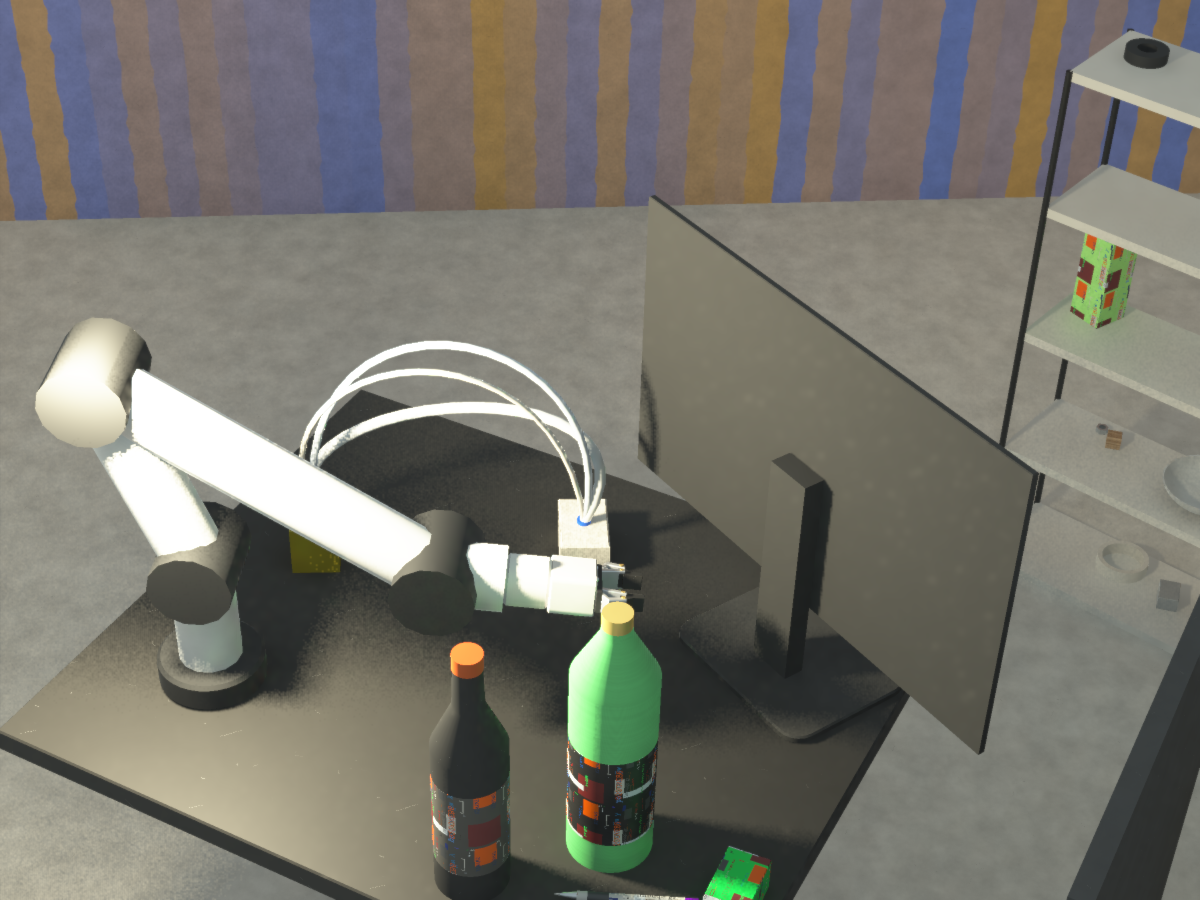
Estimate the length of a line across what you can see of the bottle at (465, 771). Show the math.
Real size ≈ 7.4 cm
Opposite edges: (430, 771), (509, 771)
Size in the image = 509 − 430 = 79 px
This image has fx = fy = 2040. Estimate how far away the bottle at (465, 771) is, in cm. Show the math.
Distance from the camera = focal length × real size / size in the image = 2040 × 7.4 / 79 = 191.1 cm
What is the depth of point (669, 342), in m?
2.258
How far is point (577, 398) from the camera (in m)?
4.145
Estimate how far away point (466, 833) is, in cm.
194.1
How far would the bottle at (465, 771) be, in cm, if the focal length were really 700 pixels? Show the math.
Distance from the camera = focal length × real size / size in the image = 700 × 7.4 / 79 = 65.6 cm
